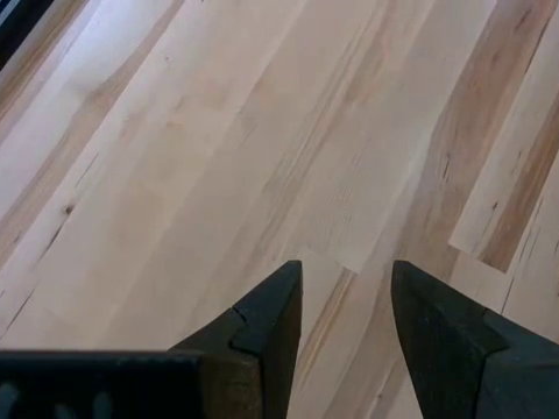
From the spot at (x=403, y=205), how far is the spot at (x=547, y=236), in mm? 103 mm.
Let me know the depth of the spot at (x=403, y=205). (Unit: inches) 10 in.
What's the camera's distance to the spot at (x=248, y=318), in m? 0.07 m.
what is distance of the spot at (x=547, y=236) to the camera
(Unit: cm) 24 cm.
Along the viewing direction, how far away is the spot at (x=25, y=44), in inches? 13 in.
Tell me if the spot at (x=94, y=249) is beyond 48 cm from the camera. No.
